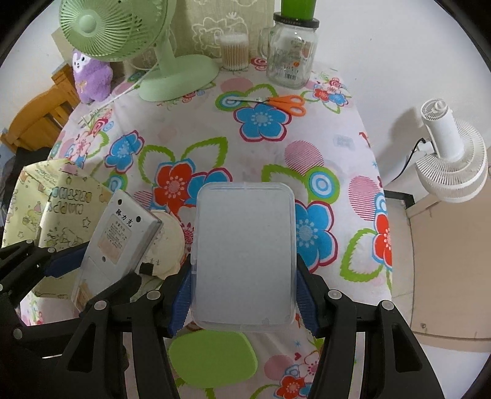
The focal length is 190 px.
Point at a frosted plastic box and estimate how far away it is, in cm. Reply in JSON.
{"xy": [244, 245], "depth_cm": 9.8}
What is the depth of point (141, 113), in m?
0.28
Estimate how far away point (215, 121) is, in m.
0.26
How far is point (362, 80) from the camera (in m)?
0.34
